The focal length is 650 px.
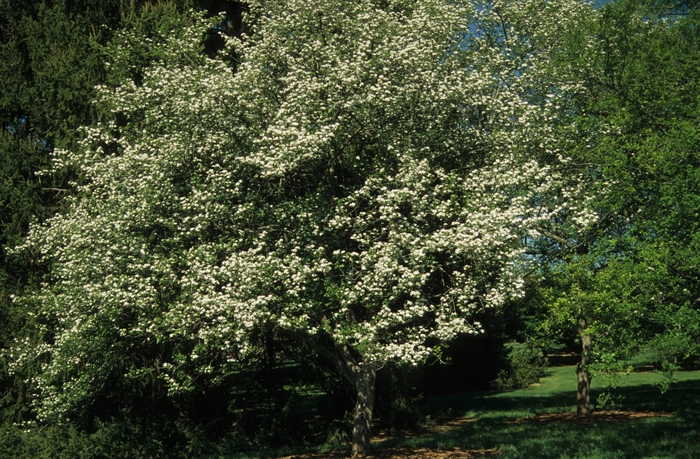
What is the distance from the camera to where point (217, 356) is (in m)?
15.1

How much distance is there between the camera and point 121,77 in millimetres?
19141

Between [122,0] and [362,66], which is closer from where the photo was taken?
[362,66]

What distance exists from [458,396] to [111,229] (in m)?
22.8

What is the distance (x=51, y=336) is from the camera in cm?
1934

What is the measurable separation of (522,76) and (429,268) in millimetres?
8438

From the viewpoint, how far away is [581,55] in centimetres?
1938

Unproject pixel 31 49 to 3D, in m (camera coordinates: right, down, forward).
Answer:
(-10.47, -5.92, 21.44)

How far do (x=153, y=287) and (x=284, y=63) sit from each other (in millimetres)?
6421

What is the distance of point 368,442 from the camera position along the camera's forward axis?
1672 centimetres

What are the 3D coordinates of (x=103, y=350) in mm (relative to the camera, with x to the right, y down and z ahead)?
(-5832, 2863, 15430)

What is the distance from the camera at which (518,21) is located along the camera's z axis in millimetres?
25484

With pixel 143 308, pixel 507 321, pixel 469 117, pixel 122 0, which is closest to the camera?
pixel 143 308

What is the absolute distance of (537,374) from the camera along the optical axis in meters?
38.2

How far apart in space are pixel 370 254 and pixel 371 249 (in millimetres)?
167

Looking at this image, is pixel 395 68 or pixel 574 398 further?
pixel 574 398

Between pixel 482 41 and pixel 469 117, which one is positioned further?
pixel 482 41

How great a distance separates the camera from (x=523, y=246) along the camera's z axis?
17.2m

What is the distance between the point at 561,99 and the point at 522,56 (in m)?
5.37

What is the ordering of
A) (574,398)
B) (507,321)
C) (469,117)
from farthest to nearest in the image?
(507,321)
(574,398)
(469,117)

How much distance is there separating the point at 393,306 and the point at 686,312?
22.1 feet

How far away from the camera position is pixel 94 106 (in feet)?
66.9

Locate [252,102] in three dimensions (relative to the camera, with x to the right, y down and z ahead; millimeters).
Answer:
(-2362, -3076, 15797)
